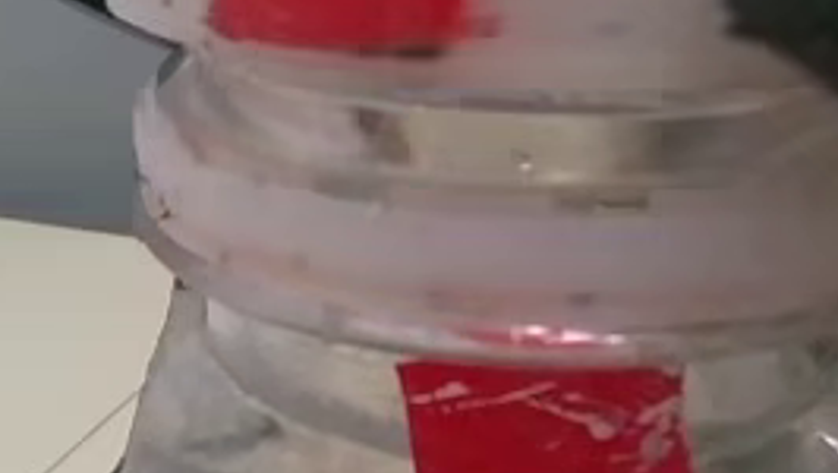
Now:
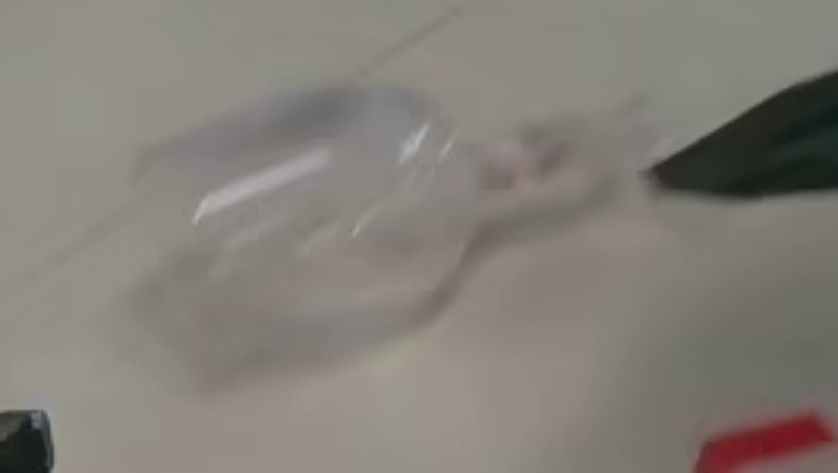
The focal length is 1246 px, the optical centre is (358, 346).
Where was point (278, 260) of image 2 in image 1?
out of view
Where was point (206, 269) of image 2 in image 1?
out of view
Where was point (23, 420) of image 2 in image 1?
on the gripper
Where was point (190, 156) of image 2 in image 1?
out of view
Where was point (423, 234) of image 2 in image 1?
out of view
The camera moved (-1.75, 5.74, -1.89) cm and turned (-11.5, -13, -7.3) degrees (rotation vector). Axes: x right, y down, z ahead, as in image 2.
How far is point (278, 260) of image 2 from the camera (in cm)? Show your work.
Match in image 1: out of view, so can't triangulate
Depth by eye ≈ 32.3 cm
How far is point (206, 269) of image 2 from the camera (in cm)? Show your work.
Match in image 1: out of view, so can't triangulate
Depth by eye ≈ 31.6 cm
